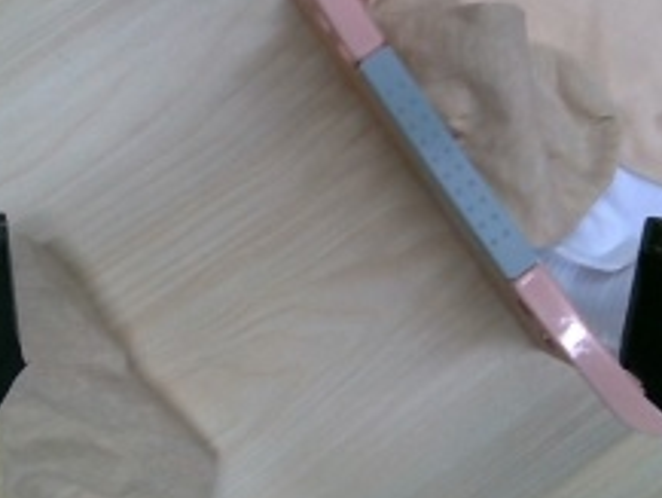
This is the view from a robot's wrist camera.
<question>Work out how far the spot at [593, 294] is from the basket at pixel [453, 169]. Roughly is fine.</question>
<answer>0.11 m.</answer>
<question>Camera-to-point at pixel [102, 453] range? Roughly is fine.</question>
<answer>0.27 m.</answer>
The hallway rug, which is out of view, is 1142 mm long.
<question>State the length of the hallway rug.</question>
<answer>The hallway rug is 1142 mm long.</answer>
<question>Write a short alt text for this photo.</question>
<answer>A top-down view of beige fabric items in and outside a container on a pale wood-grain surface.</answer>
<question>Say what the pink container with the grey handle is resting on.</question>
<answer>The pink container is resting on a light wood-grain surface.</answer>
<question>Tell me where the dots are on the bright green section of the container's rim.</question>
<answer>The dotted section of the rim is grey-blue rather than bright green, and its dots run along its length.</answer>
